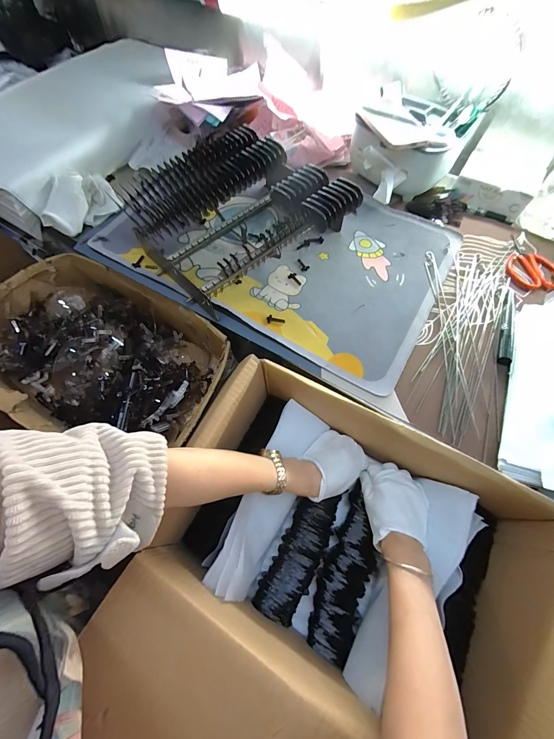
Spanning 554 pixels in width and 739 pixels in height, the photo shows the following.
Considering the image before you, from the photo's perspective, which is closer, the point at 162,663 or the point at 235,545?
the point at 162,663

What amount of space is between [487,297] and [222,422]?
48.4 cm

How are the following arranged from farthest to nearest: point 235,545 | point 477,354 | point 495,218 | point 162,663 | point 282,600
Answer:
point 495,218
point 477,354
point 282,600
point 235,545
point 162,663

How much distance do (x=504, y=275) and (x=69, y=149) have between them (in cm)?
96.6

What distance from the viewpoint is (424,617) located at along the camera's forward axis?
0.298m

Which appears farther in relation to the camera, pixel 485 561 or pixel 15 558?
pixel 485 561

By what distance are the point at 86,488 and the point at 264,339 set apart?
1.019 feet

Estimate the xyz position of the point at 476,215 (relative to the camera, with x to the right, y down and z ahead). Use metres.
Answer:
(0.415, -0.320, 0.630)

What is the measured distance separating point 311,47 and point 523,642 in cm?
113.5

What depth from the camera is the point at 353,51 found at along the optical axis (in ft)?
2.288

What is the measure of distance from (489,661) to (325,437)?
31.9 cm

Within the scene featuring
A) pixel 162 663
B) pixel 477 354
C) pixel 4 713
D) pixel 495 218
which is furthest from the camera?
pixel 495 218

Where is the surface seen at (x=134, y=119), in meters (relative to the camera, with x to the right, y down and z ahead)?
(-0.315, -0.552, 0.667)

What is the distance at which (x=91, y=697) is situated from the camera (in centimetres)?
27.3

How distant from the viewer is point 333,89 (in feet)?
2.531

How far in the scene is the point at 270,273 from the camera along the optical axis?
0.529 metres

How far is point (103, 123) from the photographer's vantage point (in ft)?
2.245

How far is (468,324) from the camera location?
486 mm

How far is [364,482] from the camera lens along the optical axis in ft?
1.515

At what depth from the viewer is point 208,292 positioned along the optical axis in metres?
0.444

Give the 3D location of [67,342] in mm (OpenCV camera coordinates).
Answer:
(-383, -48, 551)

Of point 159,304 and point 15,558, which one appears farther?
point 159,304

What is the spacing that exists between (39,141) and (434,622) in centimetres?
119.5
